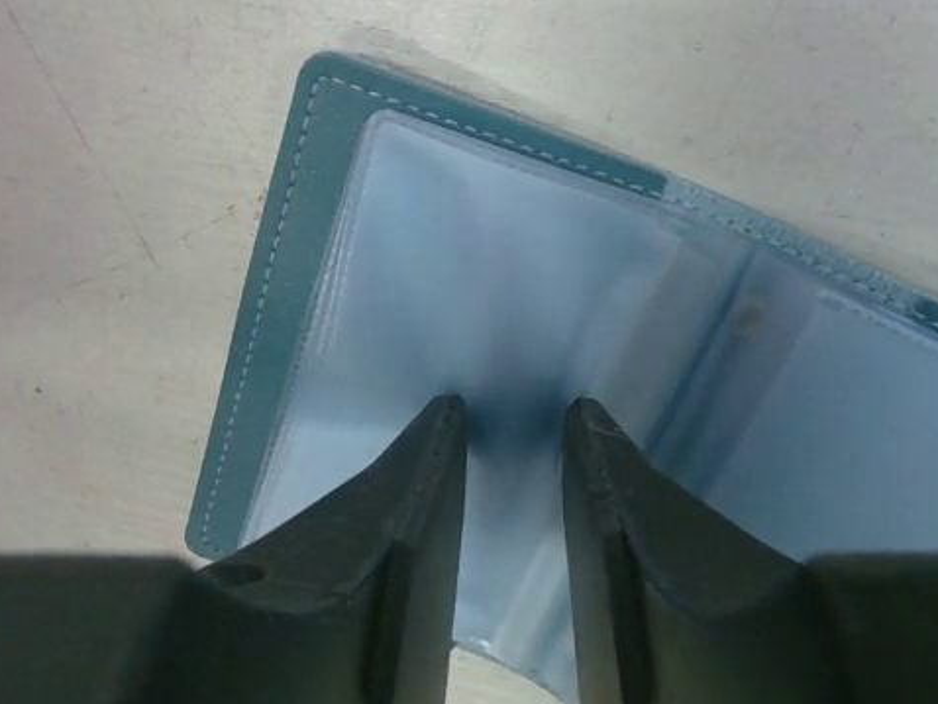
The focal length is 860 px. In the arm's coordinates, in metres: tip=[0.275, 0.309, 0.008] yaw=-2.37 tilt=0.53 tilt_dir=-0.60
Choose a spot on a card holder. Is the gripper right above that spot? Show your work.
Card holder: at (491, 267)
Spot straight below the gripper: (513, 408)
Offset right in the image ~ -0.003 m
Offset up in the image ~ 0.025 m
Image right, in the arm's axes = (cos(yaw), sin(yaw)) = (cos(-2.37), sin(-2.37)) = (-0.717, -0.697)
Image up, in the arm's axes = (-sin(yaw), cos(yaw)) = (0.697, -0.717)
Move = offset right * image right + offset up * image up = -0.003 * (-0.717, -0.697) + 0.025 * (0.697, -0.717) = (0.020, -0.016) m
Goal = tip + move = (0.275, 0.309) + (0.020, -0.016) = (0.295, 0.293) m
Length of the move = sqrt(0.020**2 + (-0.016)**2) = 0.026 m
Lined up (within 0.02 m)? 0.026 >= 0.02, so no
